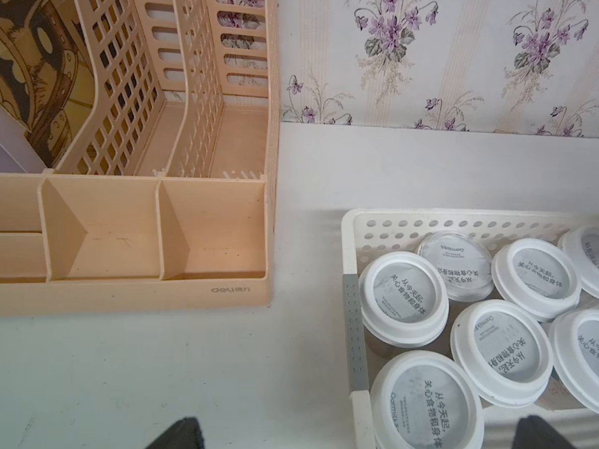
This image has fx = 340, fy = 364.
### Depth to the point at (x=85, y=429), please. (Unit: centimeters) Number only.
26.6

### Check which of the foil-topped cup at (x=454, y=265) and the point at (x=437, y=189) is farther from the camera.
point at (x=437, y=189)

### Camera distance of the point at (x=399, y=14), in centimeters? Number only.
44.8

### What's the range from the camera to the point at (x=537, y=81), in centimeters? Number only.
49.3

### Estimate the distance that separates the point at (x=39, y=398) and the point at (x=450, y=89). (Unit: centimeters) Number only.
58.2

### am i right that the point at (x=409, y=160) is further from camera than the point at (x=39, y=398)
Yes.

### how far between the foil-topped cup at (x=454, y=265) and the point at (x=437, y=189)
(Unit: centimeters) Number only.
17.4

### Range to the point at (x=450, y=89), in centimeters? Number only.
50.8

